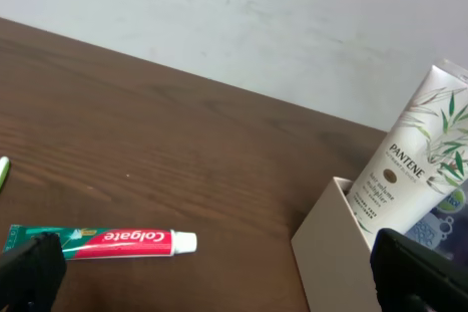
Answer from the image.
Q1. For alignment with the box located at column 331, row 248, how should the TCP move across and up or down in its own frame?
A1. 103mm right / 137mm down.

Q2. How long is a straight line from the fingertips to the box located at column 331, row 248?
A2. Roughly 217mm.

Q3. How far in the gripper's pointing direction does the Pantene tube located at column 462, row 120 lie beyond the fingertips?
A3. 121mm forward.

